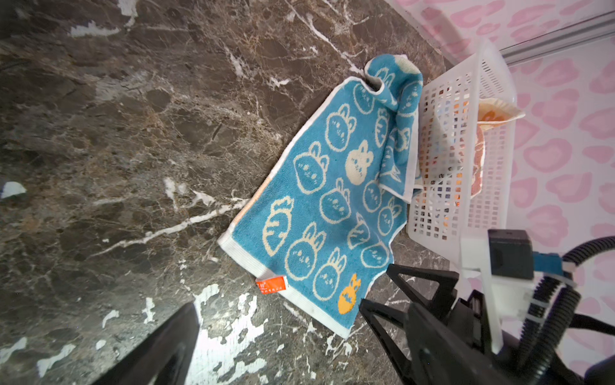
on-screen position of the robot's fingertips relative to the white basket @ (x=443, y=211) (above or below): below
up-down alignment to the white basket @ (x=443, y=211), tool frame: 9.9 cm down
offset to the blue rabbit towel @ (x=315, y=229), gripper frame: 2.3 cm to the right, 7.9 cm down and 17.0 cm forward
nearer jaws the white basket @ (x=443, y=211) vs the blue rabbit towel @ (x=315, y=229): the blue rabbit towel
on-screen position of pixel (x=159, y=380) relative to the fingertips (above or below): below
